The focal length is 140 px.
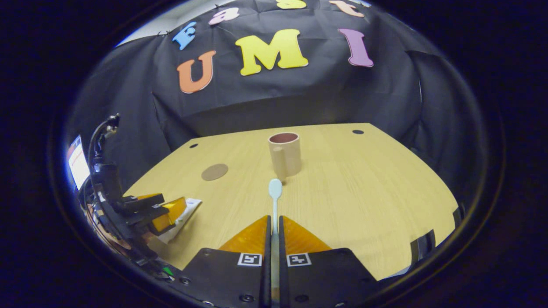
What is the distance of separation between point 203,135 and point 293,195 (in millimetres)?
760

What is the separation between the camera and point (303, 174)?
34.8cm

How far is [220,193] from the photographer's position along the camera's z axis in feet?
1.06

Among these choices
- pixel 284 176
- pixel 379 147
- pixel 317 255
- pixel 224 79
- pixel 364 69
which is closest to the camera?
pixel 317 255

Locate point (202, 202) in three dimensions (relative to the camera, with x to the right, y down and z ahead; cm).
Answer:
(-17.4, 13.4, 29.5)

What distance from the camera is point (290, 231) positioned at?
0.344ft

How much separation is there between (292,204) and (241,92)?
65.6cm

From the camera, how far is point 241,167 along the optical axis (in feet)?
1.39

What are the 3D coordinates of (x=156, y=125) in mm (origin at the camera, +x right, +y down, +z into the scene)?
(-855, -240, 739)

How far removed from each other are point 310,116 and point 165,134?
1012 millimetres

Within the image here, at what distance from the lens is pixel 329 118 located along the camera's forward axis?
2.150 feet

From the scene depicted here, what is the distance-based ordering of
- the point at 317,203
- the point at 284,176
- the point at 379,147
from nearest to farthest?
the point at 317,203, the point at 284,176, the point at 379,147

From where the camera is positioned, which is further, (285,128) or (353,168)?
(285,128)

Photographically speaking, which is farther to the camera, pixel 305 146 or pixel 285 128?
pixel 285 128

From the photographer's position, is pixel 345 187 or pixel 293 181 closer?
pixel 345 187

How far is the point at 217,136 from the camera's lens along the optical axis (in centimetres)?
76.4

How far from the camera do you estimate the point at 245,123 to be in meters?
0.74

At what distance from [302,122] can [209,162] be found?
0.49 m

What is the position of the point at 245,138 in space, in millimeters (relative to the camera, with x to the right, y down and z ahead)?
(-136, -82, 650)

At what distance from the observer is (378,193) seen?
0.23 metres

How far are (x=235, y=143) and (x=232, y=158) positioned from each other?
15.5cm

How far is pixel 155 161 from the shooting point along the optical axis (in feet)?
2.42

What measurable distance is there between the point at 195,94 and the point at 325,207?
35.98 inches
